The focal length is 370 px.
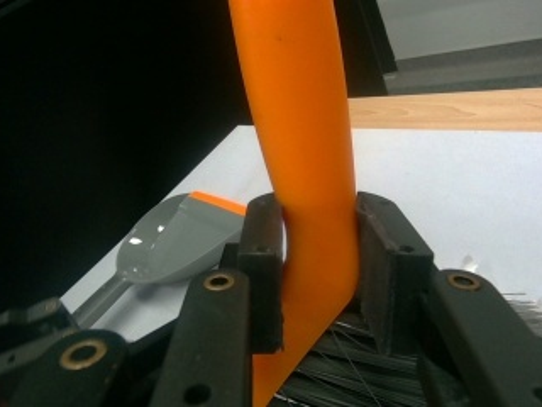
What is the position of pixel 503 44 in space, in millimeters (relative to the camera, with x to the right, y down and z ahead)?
(1074, -730, 1641)

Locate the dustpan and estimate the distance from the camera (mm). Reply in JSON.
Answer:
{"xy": [173, 243], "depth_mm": 474}

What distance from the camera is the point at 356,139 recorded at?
0.44 meters

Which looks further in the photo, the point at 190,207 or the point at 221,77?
the point at 221,77

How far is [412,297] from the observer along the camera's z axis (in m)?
0.07

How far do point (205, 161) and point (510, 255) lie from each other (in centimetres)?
46.1

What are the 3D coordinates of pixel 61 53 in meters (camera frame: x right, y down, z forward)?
(-0.448, -0.322, 0.802)

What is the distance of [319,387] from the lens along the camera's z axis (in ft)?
0.80

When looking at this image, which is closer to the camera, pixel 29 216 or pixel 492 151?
pixel 492 151

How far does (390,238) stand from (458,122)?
381 millimetres

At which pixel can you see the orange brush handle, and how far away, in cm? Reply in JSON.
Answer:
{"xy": [309, 178], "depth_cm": 9.0}

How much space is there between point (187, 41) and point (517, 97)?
0.83 meters

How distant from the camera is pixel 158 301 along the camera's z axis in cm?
40.3

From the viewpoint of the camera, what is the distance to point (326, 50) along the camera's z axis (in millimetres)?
83

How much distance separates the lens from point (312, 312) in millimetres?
101

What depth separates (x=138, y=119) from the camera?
91.8cm

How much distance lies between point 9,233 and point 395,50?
1.95 meters

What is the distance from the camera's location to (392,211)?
0.304 ft

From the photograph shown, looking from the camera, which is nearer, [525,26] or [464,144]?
[464,144]
